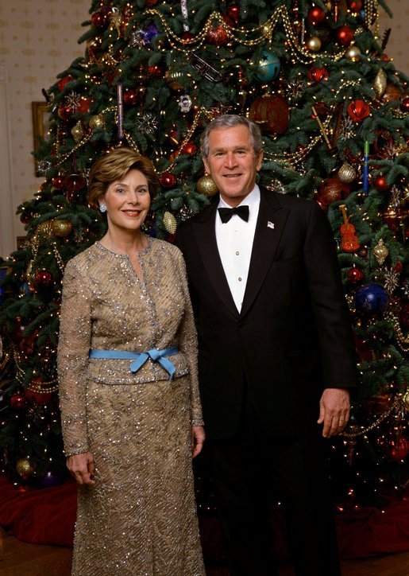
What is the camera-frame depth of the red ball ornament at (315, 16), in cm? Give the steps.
Edge pixels: (315, 5), (315, 25)
Real size across the line of sight ≈ 10.6 cm
Size in the image = 25 - 5 = 20 px
Focal length ≈ 690 px
Depth = focal length · real size / size in the image = 690 · 10.6 / 20 = 365.7 cm
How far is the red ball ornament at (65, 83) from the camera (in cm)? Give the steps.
Edge pixels: (71, 75), (58, 89)
Real size across the line of sight ≈ 11.3 cm
Size in the image = √((71 - 58)² + (89 - 75)²) = 19 px
Depth = focal length · real size / size in the image = 690 · 11.3 / 19 = 410.4 cm
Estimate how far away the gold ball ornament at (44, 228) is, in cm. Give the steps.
Edge pixels: (47, 221), (47, 238)
Real size across the line of sight ≈ 9.4 cm
Size in the image = 238 - 221 = 17 px
Depth = focal length · real size / size in the image = 690 · 9.4 / 17 = 381.5 cm
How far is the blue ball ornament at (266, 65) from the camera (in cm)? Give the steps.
Edge pixels: (267, 51), (267, 82)
Real size across the line of sight ≈ 16.1 cm
Size in the image = 82 - 51 = 31 px
Depth = focal length · real size / size in the image = 690 · 16.1 / 31 = 358.4 cm
